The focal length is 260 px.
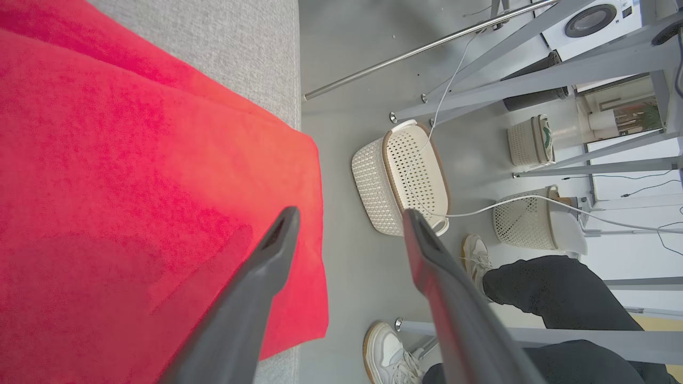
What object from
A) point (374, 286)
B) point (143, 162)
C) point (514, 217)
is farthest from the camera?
point (514, 217)

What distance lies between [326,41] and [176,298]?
3.053ft

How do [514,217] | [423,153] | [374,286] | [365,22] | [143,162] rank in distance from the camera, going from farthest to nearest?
1. [514,217]
2. [365,22]
3. [423,153]
4. [374,286]
5. [143,162]

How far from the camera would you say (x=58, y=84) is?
0.316ft

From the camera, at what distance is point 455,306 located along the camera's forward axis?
66 mm

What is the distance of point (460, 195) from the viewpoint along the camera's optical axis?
4.276ft

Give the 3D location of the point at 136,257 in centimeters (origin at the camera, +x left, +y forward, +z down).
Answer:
(9.2, 11.5, 3.1)

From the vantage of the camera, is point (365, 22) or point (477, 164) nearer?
point (365, 22)

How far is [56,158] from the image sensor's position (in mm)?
96

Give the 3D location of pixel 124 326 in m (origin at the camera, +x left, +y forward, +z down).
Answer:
(0.093, 0.108, 0.059)

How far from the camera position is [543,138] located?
160.3 cm

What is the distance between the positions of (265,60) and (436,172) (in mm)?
800

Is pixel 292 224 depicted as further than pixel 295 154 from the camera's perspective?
No

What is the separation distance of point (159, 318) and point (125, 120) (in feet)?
0.303

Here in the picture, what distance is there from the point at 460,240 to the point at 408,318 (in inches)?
21.48

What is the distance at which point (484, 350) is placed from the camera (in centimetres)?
5.5

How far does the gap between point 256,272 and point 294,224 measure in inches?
1.08

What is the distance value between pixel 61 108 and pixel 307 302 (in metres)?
0.164

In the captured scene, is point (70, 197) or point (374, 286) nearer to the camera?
point (70, 197)

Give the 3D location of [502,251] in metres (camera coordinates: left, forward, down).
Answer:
(-0.935, 1.494, 0.355)

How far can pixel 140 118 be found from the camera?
12.0cm

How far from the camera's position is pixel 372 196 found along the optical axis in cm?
79.2

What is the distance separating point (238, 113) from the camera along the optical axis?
16.1 cm
